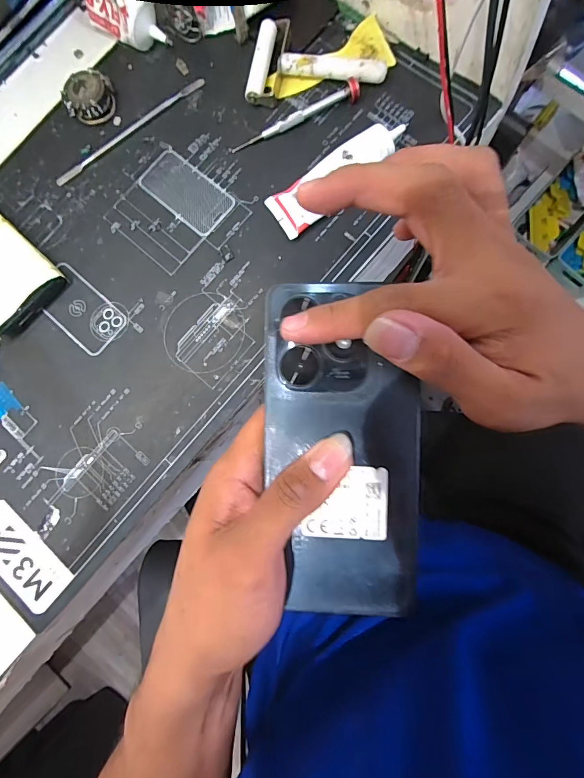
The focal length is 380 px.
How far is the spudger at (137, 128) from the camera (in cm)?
36.3
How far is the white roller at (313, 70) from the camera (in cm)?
34.6
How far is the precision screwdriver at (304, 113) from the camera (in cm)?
34.2
